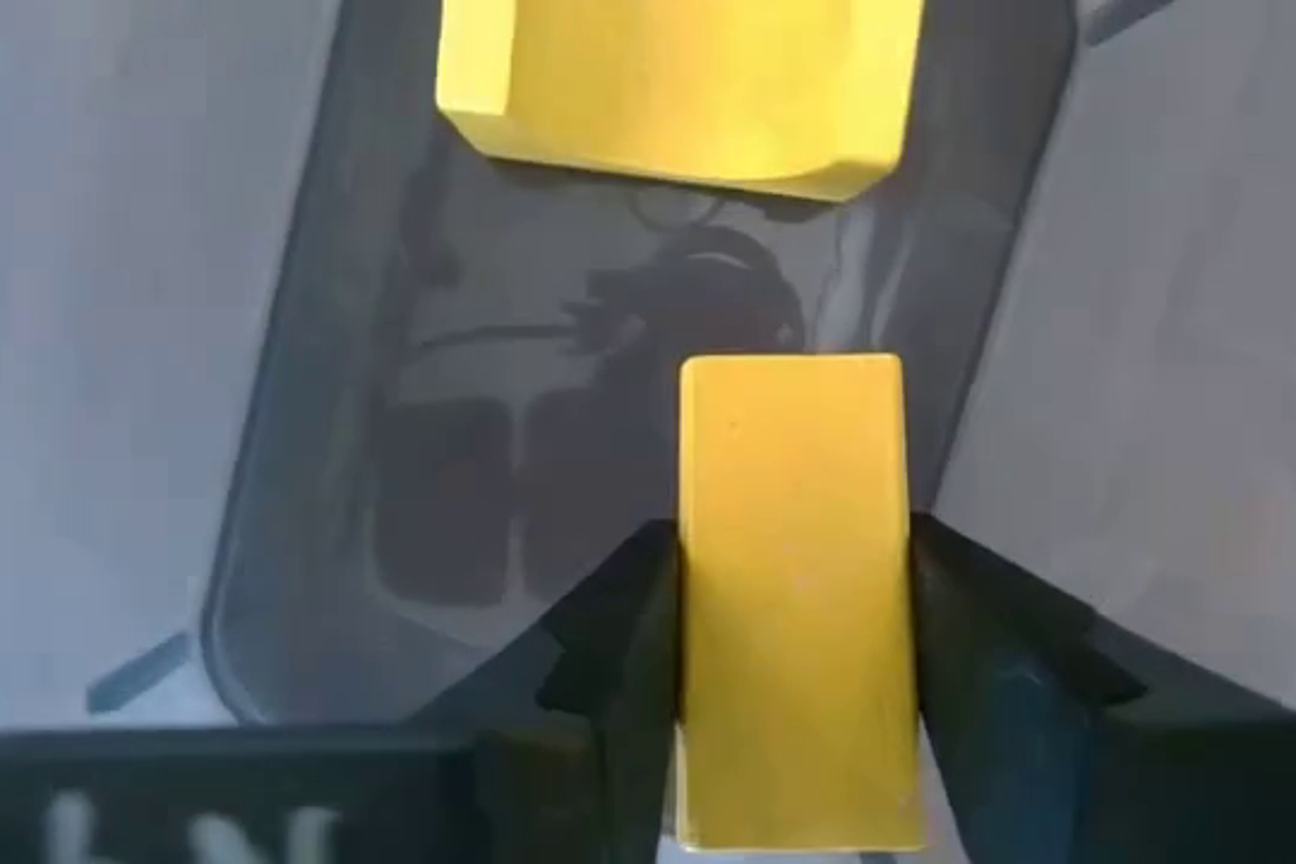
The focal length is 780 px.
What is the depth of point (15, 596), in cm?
13.5
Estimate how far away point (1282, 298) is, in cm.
14.5
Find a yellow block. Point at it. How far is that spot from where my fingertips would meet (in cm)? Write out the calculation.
Where the fingertips would meet: at (783, 562), depth ≈ 10.9 cm
Yellow block: at (740, 94), depth ≈ 11.5 cm
Forward = object depth − fingertip depth = 11.5 − 10.9 = 0.6 cm
Right of the fingertips ≈ -0.6 cm
Down from the fingertips ≈ -6.8 cm
Distance = √(forward² + right² + down²) = √(0.6² + (-0.6)² + (-6.8)²) = 6.9 cm
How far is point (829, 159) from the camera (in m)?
0.112
